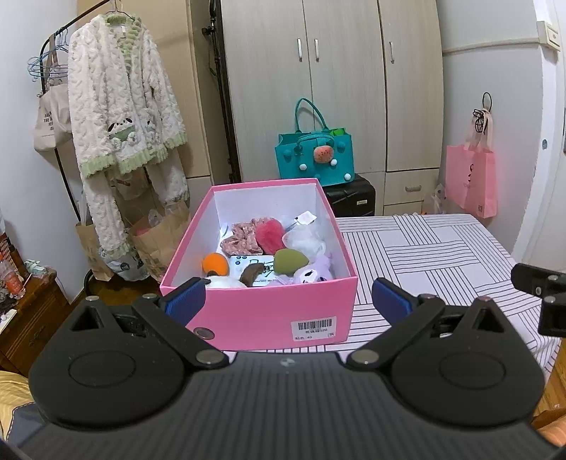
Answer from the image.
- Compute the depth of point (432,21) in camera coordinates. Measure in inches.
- Around 33.7 in.
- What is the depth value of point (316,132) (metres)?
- Its depth is about 1.024 m.
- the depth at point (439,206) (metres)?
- It's about 1.184 m away.
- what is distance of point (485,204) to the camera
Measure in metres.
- The camera is 0.789 m from point (485,204).
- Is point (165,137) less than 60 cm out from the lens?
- no
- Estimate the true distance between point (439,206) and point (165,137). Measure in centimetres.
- About 133.1 cm, straight-line.
